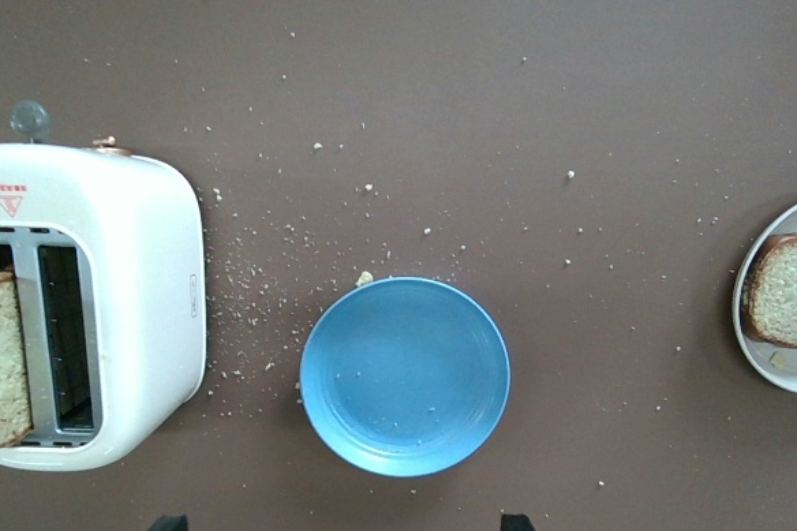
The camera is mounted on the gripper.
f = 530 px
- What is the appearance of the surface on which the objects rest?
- A plain brown surface scattered with crumbs
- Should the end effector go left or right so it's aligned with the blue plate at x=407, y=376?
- right
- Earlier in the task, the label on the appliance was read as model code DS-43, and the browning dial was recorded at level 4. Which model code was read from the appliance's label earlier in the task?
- The model code read from the label was DS-43.
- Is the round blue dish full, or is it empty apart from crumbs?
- Empty apart from crumbs
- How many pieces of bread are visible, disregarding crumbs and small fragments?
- Two pieces
